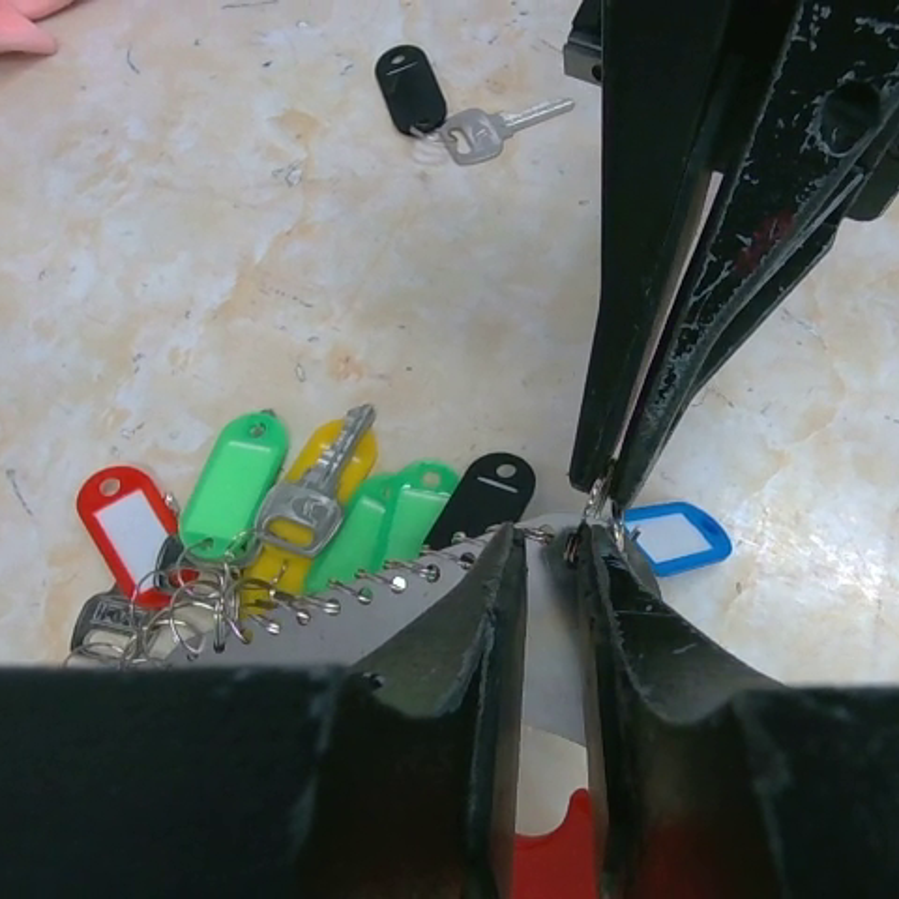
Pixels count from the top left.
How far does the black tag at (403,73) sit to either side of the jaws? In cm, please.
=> 6.1 centimetres to the left.
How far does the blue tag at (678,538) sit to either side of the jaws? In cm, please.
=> 3.6 centimetres to the right.
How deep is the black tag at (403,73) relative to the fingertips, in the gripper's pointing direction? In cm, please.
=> 22.1 centimetres.
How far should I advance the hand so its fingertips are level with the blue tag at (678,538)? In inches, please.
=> 1.4 inches.
